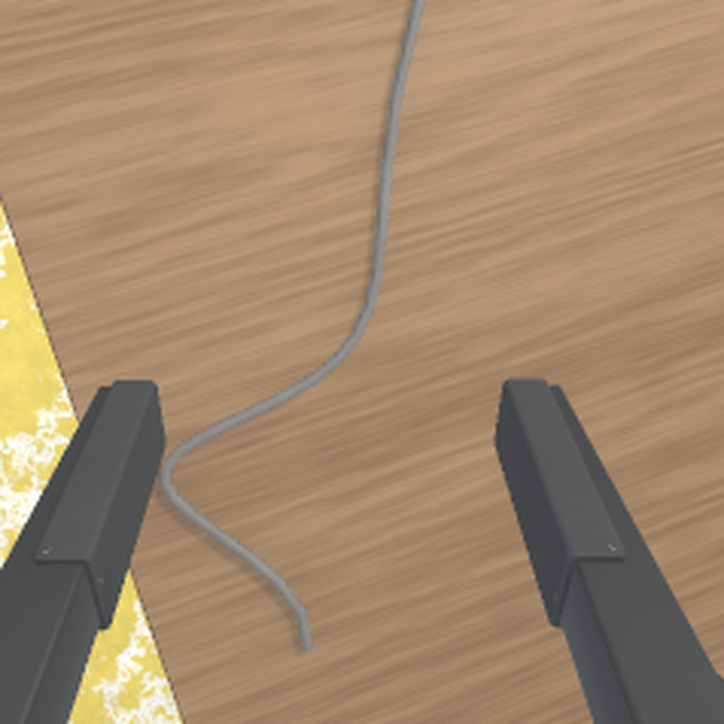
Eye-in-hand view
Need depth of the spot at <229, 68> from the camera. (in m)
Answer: Looking through the camera, the spot at <229, 68> is about 0.313 meters away.
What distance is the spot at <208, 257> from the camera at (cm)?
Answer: Looking through the camera, the spot at <208, 257> is about 33.5 centimeters away.
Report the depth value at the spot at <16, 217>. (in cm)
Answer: The spot at <16, 217> appears at a camera distance of 31.1 centimeters.
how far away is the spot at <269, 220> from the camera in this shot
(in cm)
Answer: Looking through the camera, the spot at <269, 220> is about 33.7 centimeters away.
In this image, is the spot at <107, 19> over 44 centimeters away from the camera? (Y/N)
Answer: N.
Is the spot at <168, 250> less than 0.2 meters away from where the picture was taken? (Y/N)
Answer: N.
